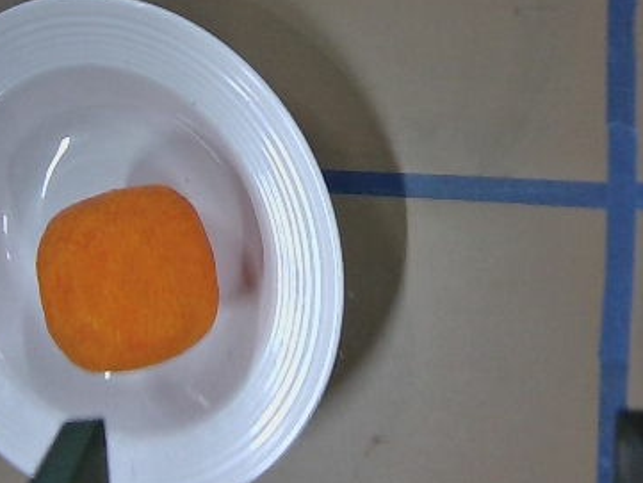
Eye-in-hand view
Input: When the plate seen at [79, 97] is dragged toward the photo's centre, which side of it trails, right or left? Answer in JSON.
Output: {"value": "left"}
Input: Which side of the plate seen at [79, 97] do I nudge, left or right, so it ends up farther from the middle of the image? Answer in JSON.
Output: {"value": "right"}
